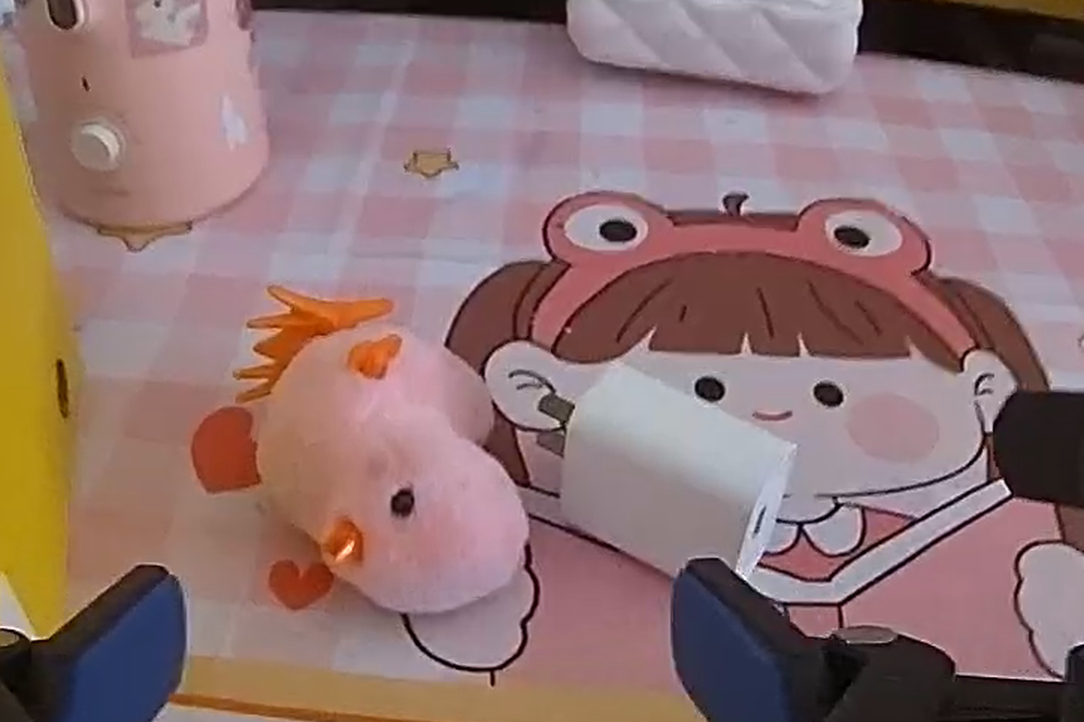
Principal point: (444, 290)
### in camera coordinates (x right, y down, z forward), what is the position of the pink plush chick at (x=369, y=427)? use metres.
(-0.016, 0.026, 0.255)

